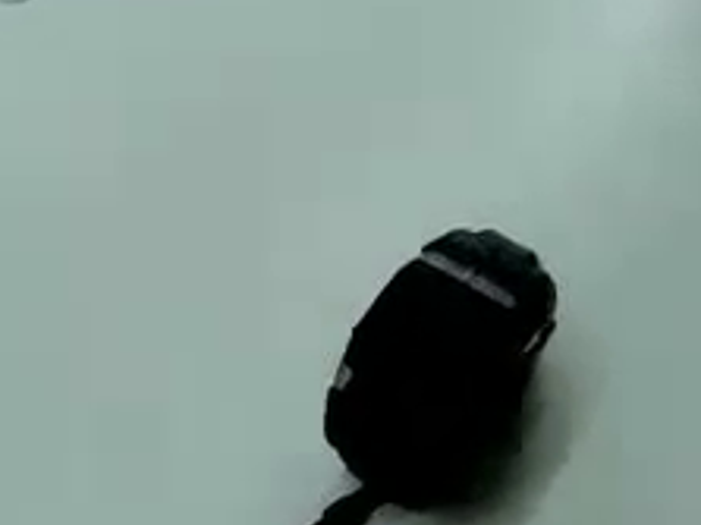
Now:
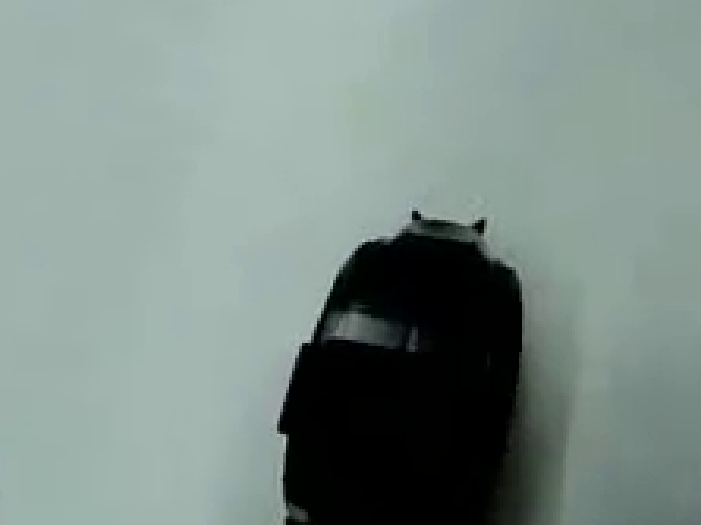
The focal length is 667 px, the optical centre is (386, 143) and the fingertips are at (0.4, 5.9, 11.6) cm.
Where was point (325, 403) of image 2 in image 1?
[398, 312]
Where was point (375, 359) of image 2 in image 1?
[448, 289]
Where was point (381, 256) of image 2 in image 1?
[463, 236]
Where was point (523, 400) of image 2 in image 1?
[543, 414]
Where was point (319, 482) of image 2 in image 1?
[367, 376]
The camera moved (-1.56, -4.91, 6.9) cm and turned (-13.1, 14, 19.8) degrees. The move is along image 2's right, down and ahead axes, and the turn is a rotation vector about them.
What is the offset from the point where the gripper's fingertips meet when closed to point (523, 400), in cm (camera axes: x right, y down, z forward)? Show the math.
Same point in image 1: (543, 414)
Lens distortion: large, but it has little effect on this depth
Corrected for the turn = (543, 414) rotated by (13.1, -14, -19.8) degrees = (425, 209)
Shift in y = 209 - 400 = -191 px
Pixels from centre = 209 - 143 = 66 px
Depth = (focal length * move down - pixels from centre * move ahead) / shift = (667 * (-4.91) - 66 * 6.9) / (-191) = (-3274.97 - 455.4) / (-191) = -3730.37 / (-191) = 19.5 cm
Right of the camera: about 4.3 cm
Down from the camera: about 8.1 cm
Offset = (right, down, depth) - fingertips = (4.3, 8.1, 19.5) - (0.4, 5.9, 11.6) = (3.9, 2.2, 7.9) cm
Between the fingers? no
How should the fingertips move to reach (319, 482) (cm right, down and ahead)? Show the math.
Same point in image 1: (367, 376)
Lens distortion: too large to triangulate
Estimated depth: about 12.5 cm
Right of the camera: about -1.4 cm
Down from the camera: about 7.0 cm
Offset = (right, down, depth) - fingertips = (-1.4, 7.0, 12.5) - (0.4, 5.9, 11.6) = (-1.8, 1.1, 0.9) cm
Between the fingers? maybe
